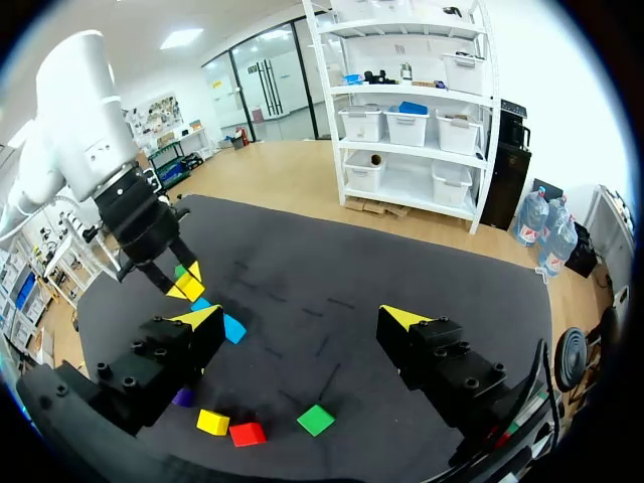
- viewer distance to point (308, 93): 283.9cm
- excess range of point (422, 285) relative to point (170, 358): 25.2cm
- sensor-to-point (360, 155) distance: 155.3cm
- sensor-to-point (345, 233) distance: 43.6cm
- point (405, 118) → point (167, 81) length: 414.8cm
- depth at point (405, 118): 108.1cm
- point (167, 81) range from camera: 253.5cm
